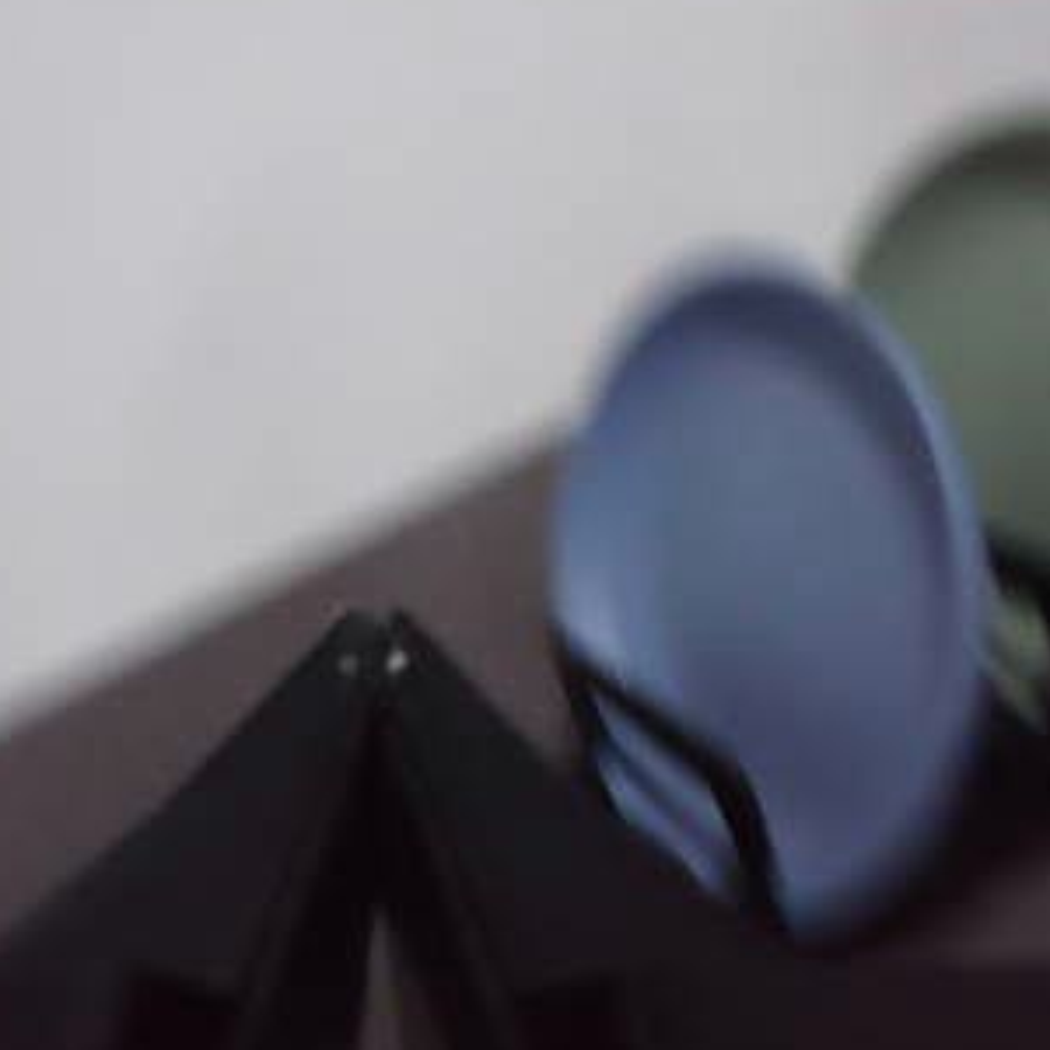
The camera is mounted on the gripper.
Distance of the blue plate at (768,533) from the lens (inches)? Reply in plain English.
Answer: The blue plate at (768,533) has a depth from the camera of 19.0 inches.
